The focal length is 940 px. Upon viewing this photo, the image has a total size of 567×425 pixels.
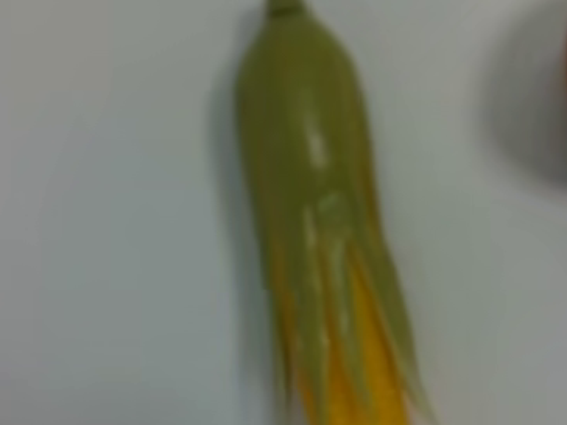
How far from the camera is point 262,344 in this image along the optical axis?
1.180 ft

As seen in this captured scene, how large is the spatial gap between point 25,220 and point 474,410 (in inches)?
7.49

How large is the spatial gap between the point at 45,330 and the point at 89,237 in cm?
4.1

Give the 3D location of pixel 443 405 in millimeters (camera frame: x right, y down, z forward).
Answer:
(59, 72, 349)

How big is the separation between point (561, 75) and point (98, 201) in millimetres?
184

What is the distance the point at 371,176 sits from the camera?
353 mm

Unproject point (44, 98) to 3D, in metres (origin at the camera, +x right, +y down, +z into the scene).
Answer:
(-0.094, -0.045, 0.382)

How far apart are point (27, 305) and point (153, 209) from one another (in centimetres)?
6.5

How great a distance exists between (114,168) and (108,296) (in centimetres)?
5.0

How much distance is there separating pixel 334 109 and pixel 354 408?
0.107m

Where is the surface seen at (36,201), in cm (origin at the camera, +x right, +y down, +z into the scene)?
(-9.8, -0.4, 38.2)

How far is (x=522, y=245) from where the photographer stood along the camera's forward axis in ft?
1.164

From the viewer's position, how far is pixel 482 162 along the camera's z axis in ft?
1.179

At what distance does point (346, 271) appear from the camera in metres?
0.334

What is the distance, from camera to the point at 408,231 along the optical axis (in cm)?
36.1

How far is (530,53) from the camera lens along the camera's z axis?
35.9 centimetres

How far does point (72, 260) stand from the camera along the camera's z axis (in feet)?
1.236

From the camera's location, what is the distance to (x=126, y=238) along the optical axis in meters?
0.372
